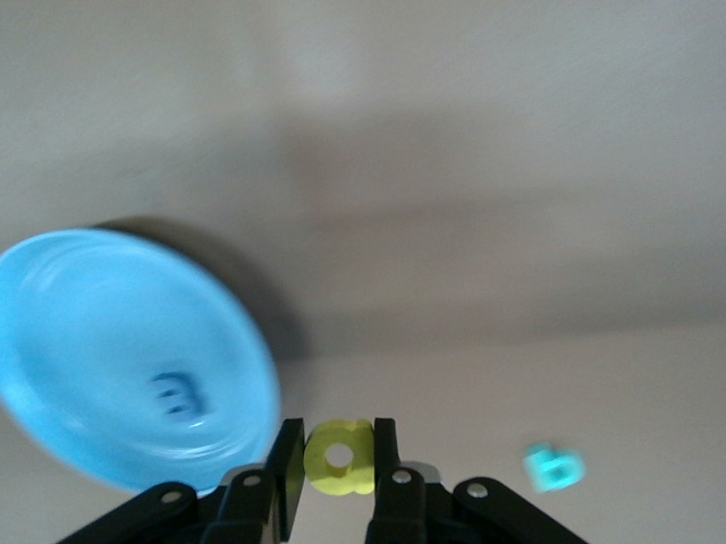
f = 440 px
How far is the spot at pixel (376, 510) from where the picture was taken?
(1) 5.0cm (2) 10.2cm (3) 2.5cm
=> 2
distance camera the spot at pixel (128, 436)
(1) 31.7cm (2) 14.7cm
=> 1
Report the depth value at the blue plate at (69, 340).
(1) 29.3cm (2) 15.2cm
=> 1
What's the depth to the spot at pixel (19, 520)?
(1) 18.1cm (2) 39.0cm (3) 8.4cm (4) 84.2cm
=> 2
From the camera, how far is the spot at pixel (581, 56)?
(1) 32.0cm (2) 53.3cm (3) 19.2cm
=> 3
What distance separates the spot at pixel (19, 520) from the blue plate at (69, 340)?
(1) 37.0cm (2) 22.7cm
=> 2
